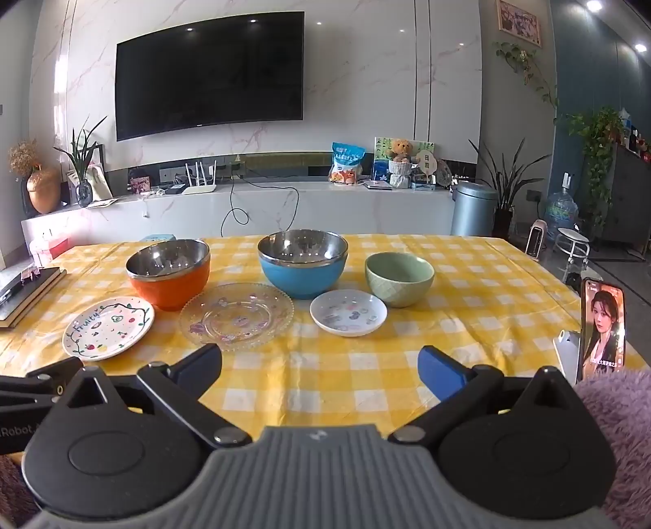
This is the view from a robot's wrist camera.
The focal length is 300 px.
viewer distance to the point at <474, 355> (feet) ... 1
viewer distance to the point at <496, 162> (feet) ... 6
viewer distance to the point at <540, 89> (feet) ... 5
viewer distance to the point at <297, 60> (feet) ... 4
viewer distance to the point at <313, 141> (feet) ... 5
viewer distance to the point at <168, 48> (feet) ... 4
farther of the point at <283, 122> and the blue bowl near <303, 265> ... point at <283, 122>
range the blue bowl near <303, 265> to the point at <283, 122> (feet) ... 5
